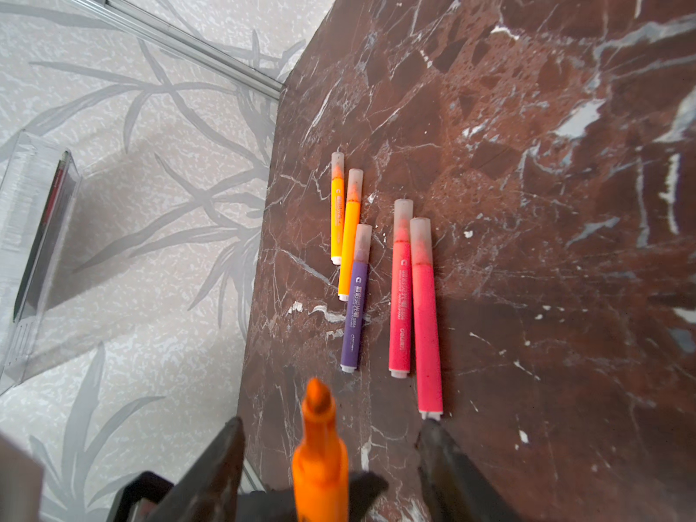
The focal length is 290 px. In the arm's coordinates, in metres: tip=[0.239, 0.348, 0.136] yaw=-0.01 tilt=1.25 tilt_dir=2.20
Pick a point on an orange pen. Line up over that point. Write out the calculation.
Orange pen: at (318, 451)
Where the gripper would land: (533, 415)
Offset right in the image ≈ 0.004 m
Offset up in the image ≈ -0.005 m
Image right, in the arm's axes = (cos(yaw), sin(yaw)) = (cos(-0.01), sin(-0.01)) = (1.000, -0.010)
Image up, in the arm's axes = (-sin(yaw), cos(yaw)) = (0.010, 1.000)
Move = offset right × image right + offset up × image up = 0.004 × (1.000, -0.010) + (-0.005) × (0.010, 1.000) = (0.004, -0.005) m
New position = tip + move = (0.239, 0.348) + (0.004, -0.005) = (0.243, 0.343) m
Distance to move = √(0.004² + (-0.005)²) = 0.006 m
Lined up already (within 0.02 m)? 0.006 < 0.02, so yes
